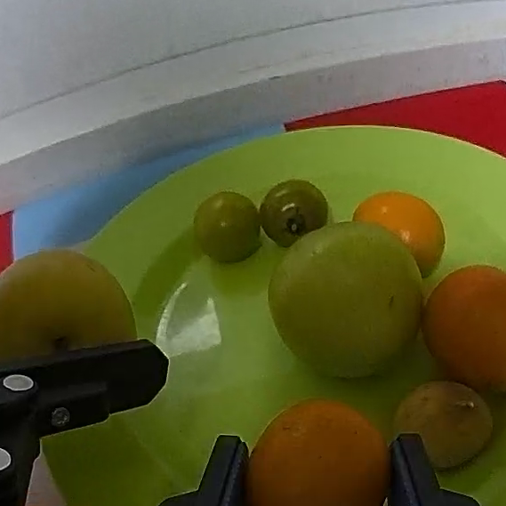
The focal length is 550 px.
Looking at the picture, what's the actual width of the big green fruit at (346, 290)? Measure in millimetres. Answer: About 48 millimetres
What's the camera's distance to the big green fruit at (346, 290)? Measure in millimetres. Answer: About 160 millimetres
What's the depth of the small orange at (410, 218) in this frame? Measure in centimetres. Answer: About 19.5 centimetres
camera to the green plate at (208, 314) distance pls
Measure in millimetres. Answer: About 214 millimetres
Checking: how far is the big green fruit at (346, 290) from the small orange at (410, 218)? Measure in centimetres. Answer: About 5.1 centimetres
